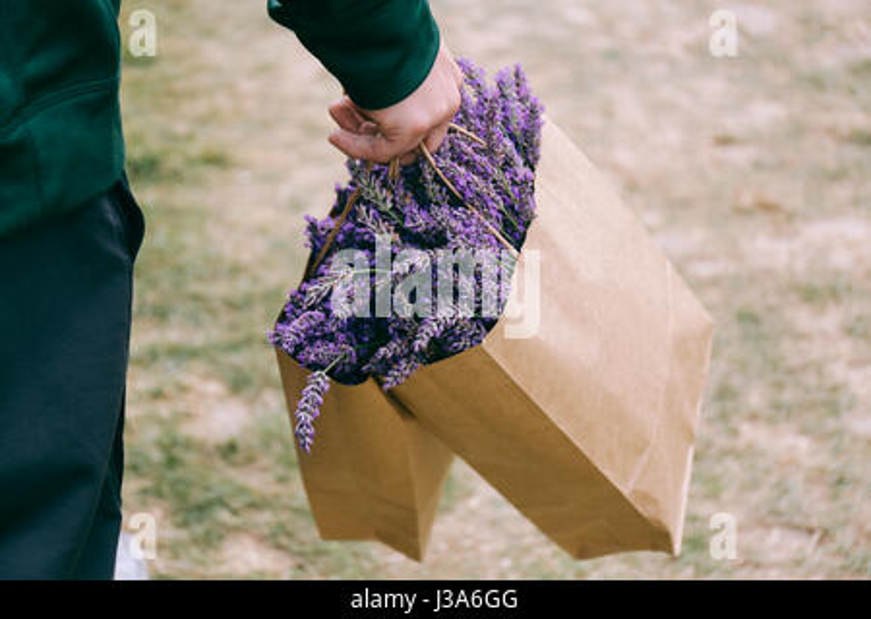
the brown paper bag located at (x=581, y=378) width, estimated (centimeters) = 28.7
